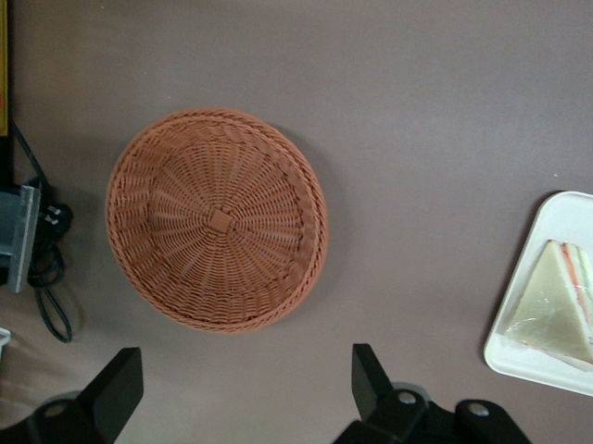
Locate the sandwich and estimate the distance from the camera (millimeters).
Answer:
[556,302], 455 millimeters

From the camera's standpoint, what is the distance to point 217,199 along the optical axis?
19.16 inches

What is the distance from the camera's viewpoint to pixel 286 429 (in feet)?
1.902

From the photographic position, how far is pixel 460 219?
0.472 m

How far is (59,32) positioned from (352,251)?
492 mm

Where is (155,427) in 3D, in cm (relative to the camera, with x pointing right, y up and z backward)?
(-24.6, -34.5, -61.1)

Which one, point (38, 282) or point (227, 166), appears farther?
point (38, 282)

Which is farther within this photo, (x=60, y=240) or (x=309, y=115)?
(x=60, y=240)

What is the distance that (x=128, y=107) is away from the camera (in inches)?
19.31

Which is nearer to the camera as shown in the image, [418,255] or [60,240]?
[418,255]

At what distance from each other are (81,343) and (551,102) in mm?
763

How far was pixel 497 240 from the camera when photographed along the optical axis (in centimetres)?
47.3

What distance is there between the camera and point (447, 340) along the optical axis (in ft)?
1.683

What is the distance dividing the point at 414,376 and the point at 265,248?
293 mm

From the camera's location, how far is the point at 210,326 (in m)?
0.492

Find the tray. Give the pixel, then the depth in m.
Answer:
(518, 357), 0.503 m

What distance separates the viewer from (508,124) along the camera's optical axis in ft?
1.442

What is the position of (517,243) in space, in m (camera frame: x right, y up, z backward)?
(0.288, -0.022, -0.471)

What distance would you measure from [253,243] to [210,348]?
0.636 ft
